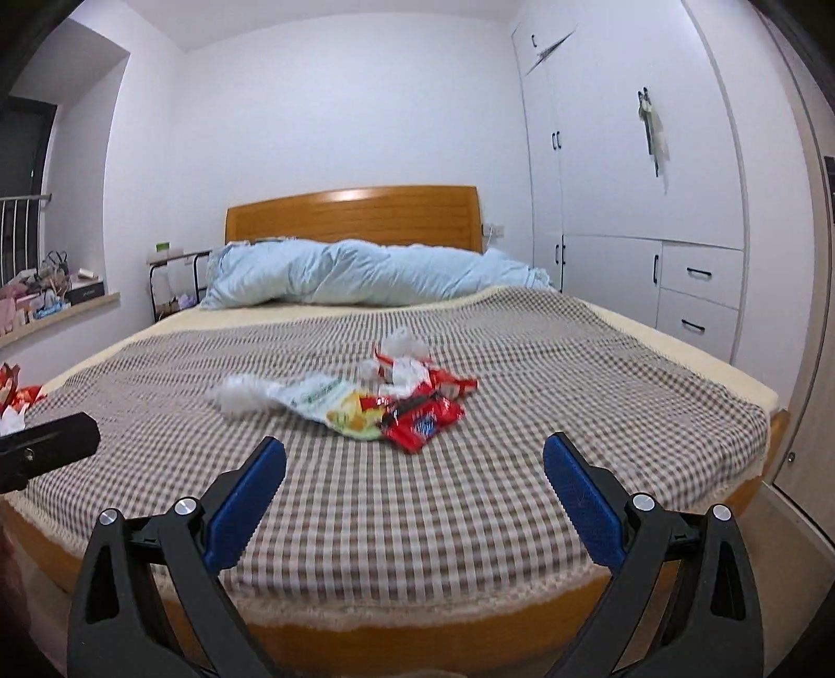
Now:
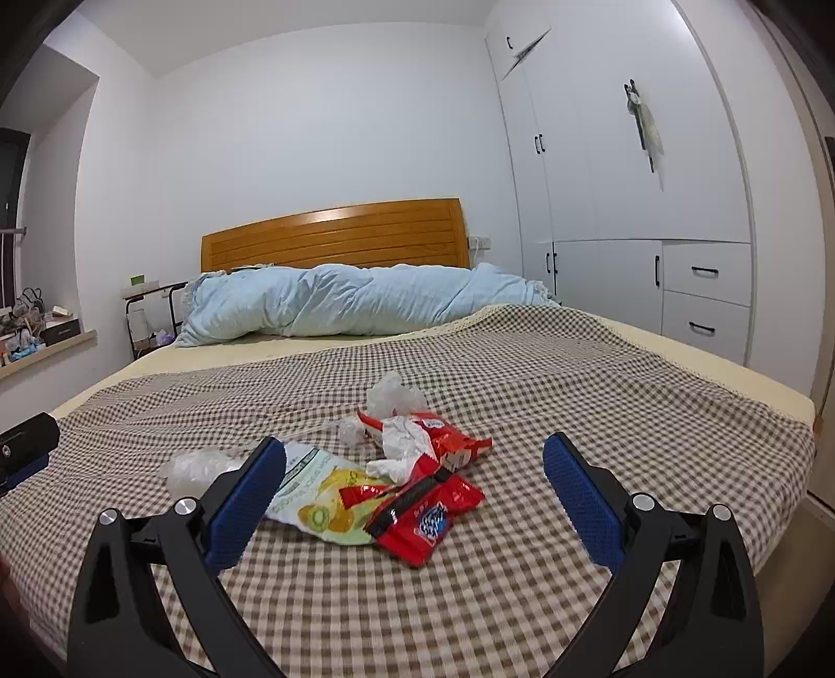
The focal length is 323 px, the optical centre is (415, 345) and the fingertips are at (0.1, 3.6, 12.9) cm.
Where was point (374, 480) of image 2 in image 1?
[385, 397]
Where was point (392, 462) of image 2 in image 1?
[398, 388]
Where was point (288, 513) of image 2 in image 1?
[318, 414]
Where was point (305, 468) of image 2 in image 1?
[331, 390]
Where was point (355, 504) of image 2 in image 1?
[369, 409]
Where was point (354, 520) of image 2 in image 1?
[367, 423]
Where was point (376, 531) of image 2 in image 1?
[383, 426]
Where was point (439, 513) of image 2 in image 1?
[430, 422]
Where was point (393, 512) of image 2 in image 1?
[395, 414]
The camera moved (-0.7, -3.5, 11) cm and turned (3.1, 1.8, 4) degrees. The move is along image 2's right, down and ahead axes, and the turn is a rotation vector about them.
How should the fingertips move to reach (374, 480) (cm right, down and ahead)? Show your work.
In image 1: (385, 397)
Lens distortion: too large to triangulate
Estimated depth ≈ 28.9 cm
Right of the camera ≈ -3.9 cm
Down from the camera ≈ 13.0 cm
From the fingertips = (right, down, depth) - fingertips = (-3.9, 13.0, 28.9) - (0.1, 3.6, 12.9) = (-4.0, 9.4, 16.0) cm
Between the fingers? no
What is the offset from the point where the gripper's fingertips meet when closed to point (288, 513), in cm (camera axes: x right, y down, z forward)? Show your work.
In image 1: (318, 414)
Lens distortion: too large to triangulate
Estimated depth ≈ 23.4 cm
Right of the camera ≈ -10.9 cm
Down from the camera ≈ 14.5 cm
From the fingertips = (right, down, depth) - fingertips = (-10.9, 14.5, 23.4) - (0.1, 3.6, 12.9) = (-11.0, 10.9, 10.5) cm
Between the fingers? no
